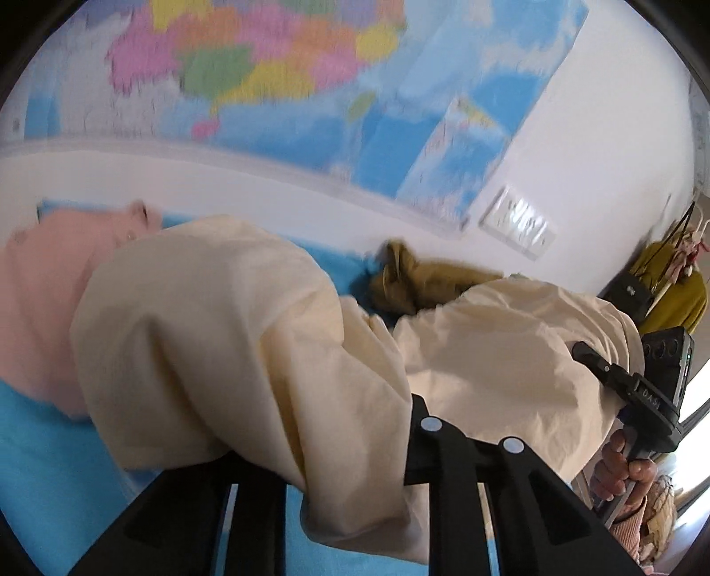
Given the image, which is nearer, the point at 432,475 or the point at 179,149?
the point at 432,475

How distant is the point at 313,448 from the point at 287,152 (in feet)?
1.119

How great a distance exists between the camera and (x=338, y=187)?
35.6cm

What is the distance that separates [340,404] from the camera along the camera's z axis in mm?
80

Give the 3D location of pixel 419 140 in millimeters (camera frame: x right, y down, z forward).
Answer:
(88, -229, 323)

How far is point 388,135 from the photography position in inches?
12.25

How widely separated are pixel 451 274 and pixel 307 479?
0.429 m

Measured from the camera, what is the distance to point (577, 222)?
0.500m

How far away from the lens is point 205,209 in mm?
327

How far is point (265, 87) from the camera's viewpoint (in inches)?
9.08

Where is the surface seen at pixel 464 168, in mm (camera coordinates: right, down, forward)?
(171, -214, 366)

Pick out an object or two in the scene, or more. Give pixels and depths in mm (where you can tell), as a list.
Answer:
- pink garment (39, 301)
- wall map (283, 88): 239 mm

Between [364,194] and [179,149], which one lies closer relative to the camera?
[179,149]

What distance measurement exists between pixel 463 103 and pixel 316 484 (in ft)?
1.418

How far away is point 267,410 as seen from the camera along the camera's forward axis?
0.224 ft

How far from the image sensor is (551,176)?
1.295 ft

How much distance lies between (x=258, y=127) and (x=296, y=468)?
13.67 inches

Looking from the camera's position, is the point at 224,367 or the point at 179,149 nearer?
the point at 224,367
